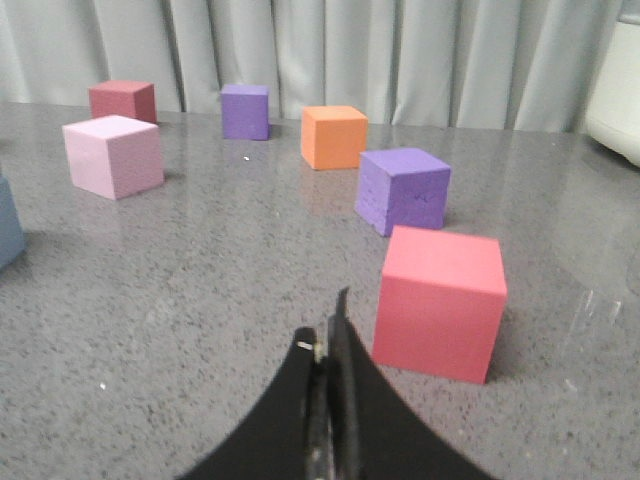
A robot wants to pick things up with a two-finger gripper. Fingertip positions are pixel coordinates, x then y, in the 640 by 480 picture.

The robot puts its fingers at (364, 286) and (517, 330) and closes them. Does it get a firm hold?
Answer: Yes

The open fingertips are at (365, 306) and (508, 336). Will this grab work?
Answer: Yes

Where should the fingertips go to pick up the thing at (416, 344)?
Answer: [[363, 289], [513, 315]]

